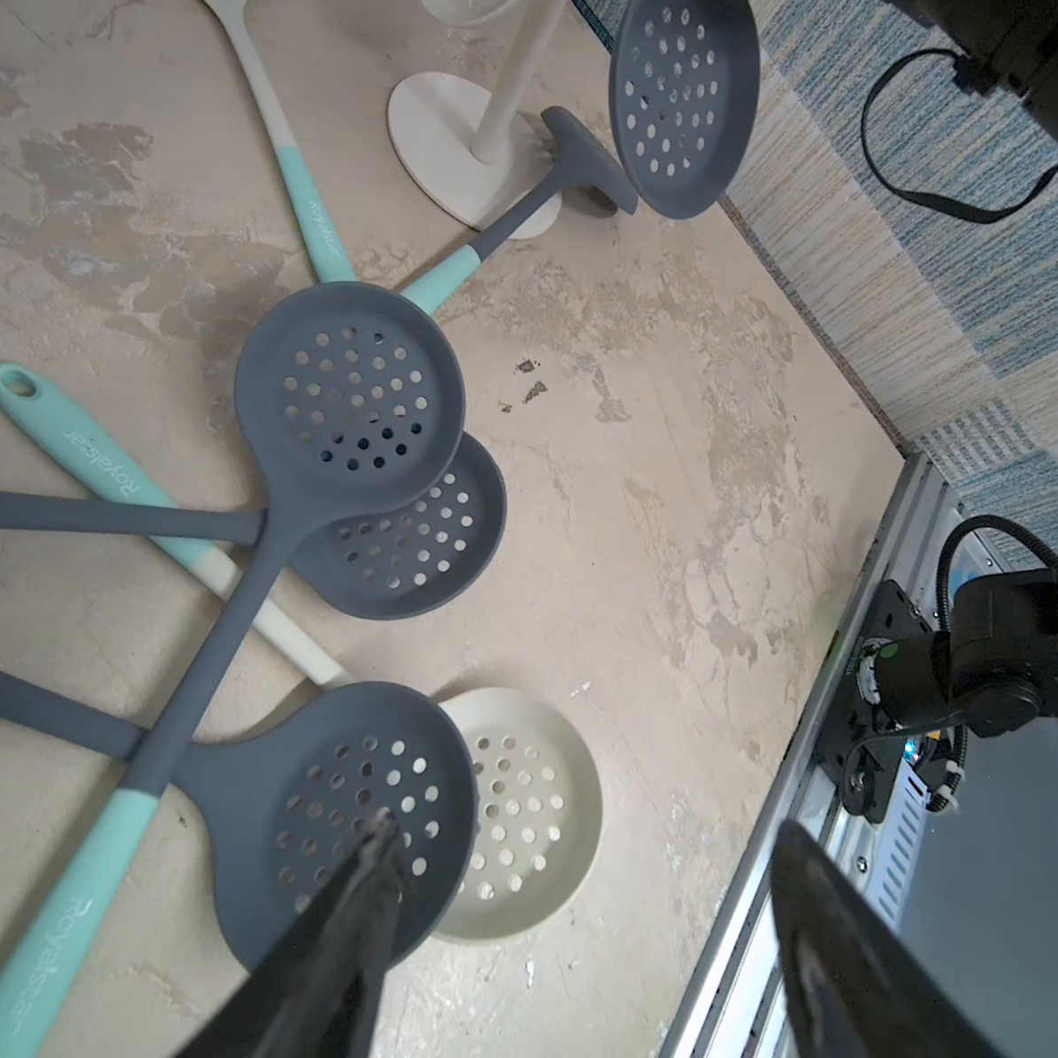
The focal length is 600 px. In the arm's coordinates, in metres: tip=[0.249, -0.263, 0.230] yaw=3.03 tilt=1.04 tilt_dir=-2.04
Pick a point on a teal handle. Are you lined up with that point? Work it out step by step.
Teal handle: at (27, 996)
Going straight down, the gripper lands at: (350, 838)
Offset right in the image ~ -0.090 m
Offset up in the image ~ -0.042 m
Image right, in the arm's axes = (cos(yaw), sin(yaw)) = (cos(3.03), sin(3.03)) = (-0.994, 0.111)
Image up, in the arm's axes = (-sin(yaw), cos(yaw)) = (-0.111, -0.994)
Move = offset right * image right + offset up * image up = -0.090 * (-0.994, 0.111) + (-0.042) * (-0.111, -0.994) = (0.094, 0.032) m
Target = tip + move = (0.249, -0.263) + (0.094, 0.032) = (0.343, -0.231) m
Length of the move = sqrt(0.094**2 + 0.032**2) = 0.099 m
Lined up (within 0.02 m)? 0.099 >= 0.02, so no
